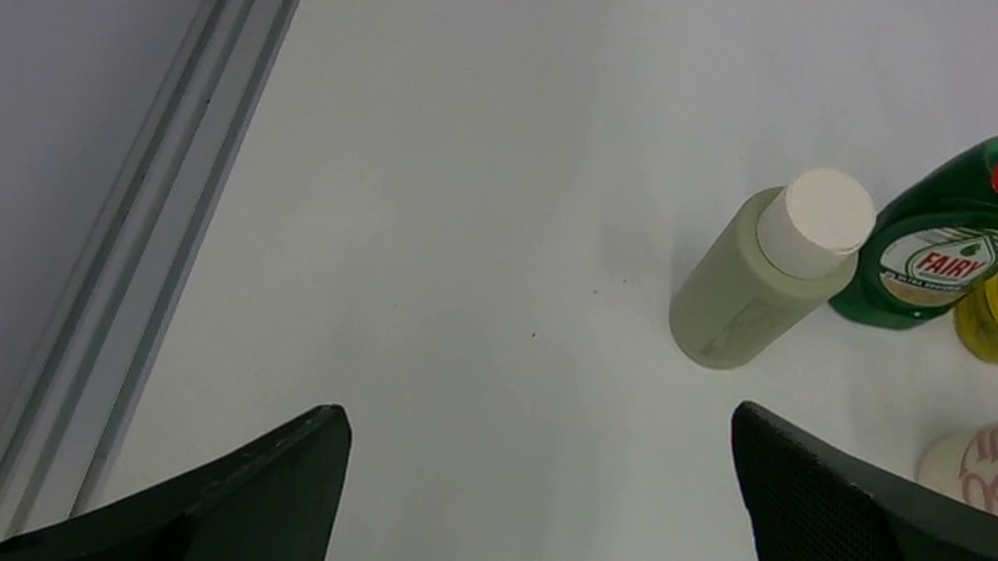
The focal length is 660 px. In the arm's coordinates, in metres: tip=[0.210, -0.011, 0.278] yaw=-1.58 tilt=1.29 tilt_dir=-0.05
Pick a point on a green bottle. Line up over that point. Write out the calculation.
Green bottle: at (980, 211)
Where the gripper would land: (479, 547)
Offset right in the image ~ 0.259 m
Offset up in the image ~ 0.163 m
Image right, in the arm's axes = (cos(yaw), sin(yaw)) = (cos(-1.58), sin(-1.58)) = (-0.009, -1.000)
Image up, in the arm's axes = (-sin(yaw), cos(yaw)) = (1.000, -0.009)
Move = offset right * image right + offset up * image up = 0.259 * (-0.009, -1.000) + 0.163 * (1.000, -0.009) = (0.161, -0.260) m
Target = tip + move = (0.210, -0.011) + (0.161, -0.260) = (0.371, -0.271) m
Length of the move = sqrt(0.161**2 + (-0.260)**2) = 0.306 m
Already lined up (within 0.02 m)? 0.306 >= 0.02, so no
